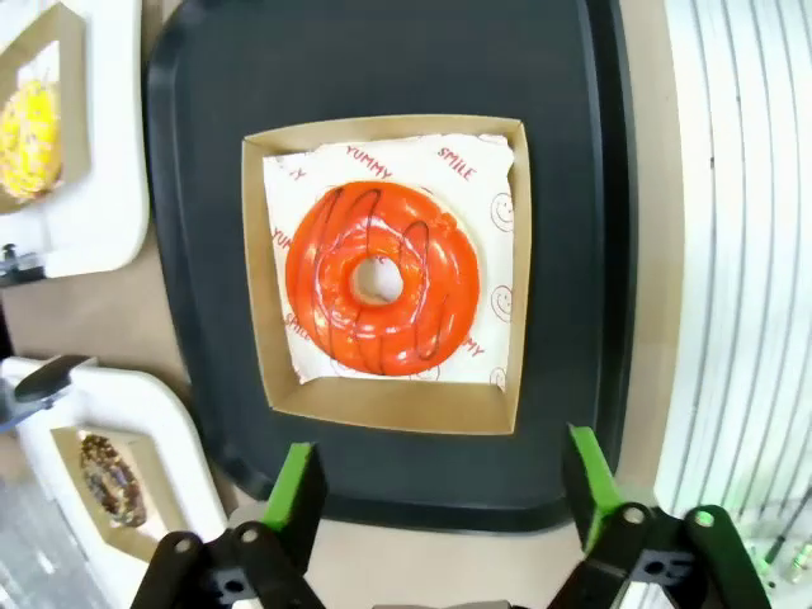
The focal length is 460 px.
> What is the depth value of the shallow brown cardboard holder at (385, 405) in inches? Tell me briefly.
Maybe 9.4 inches.
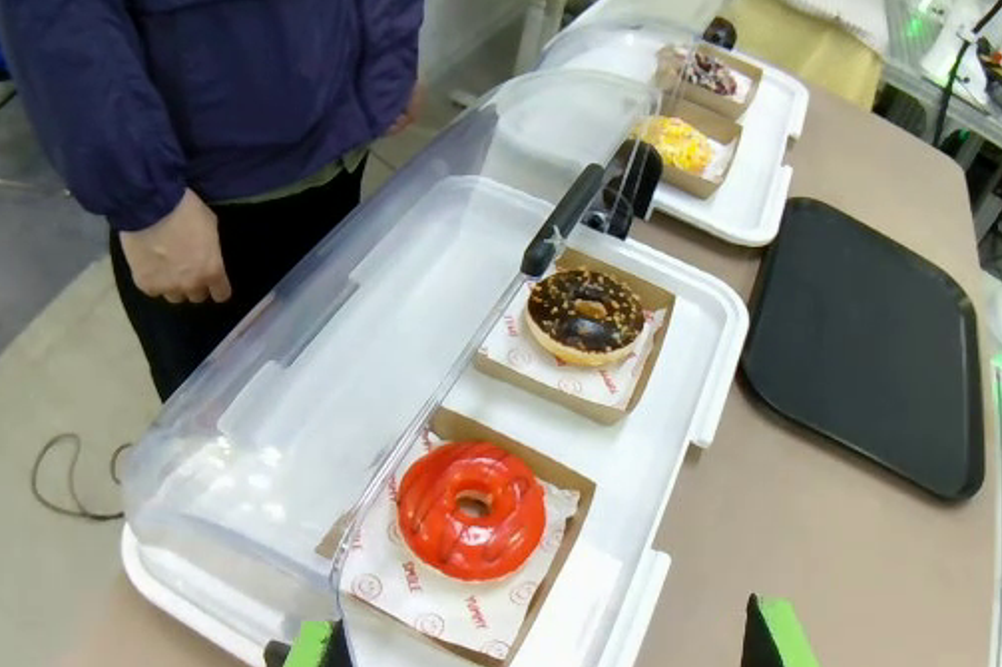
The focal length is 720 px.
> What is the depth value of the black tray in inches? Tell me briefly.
Maybe 24.9 inches.
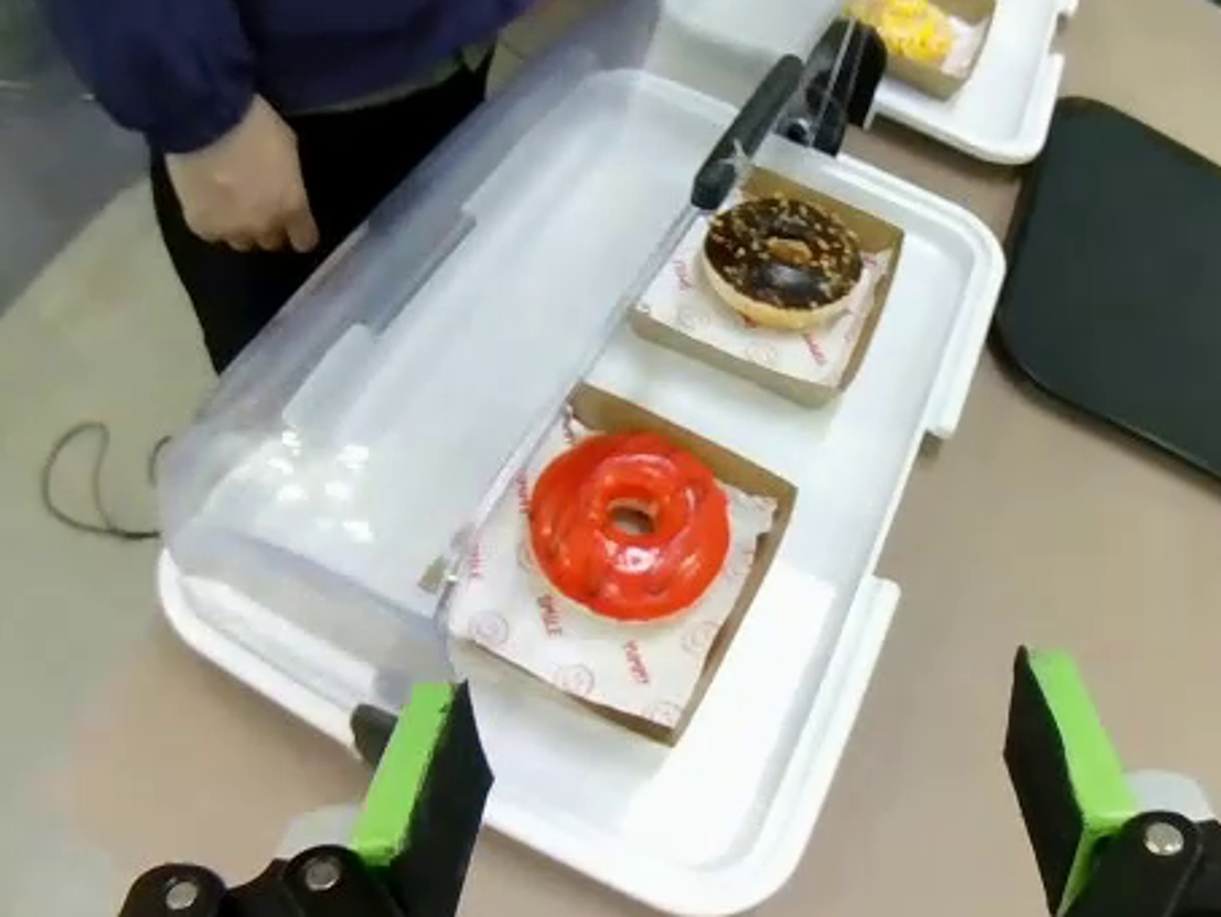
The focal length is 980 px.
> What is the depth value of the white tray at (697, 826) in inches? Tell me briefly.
Maybe 15.3 inches.
